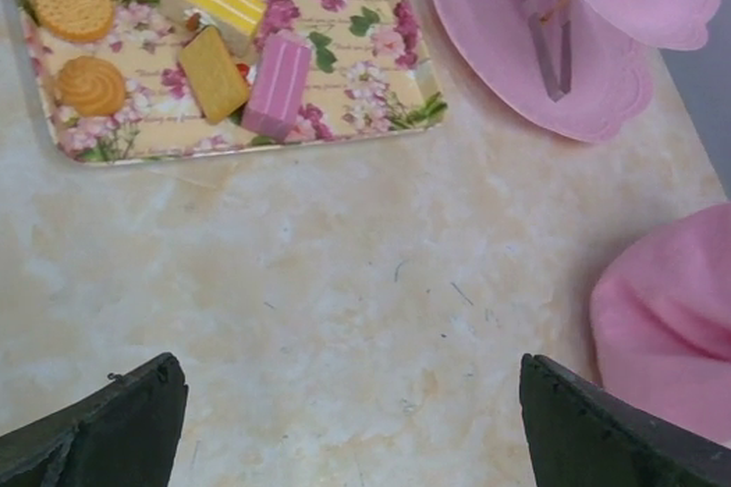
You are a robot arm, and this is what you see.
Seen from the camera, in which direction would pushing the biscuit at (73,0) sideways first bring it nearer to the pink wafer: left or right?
right
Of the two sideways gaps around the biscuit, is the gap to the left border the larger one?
no
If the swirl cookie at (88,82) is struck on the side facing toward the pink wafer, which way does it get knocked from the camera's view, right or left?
left
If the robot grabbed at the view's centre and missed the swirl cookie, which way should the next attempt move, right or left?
left
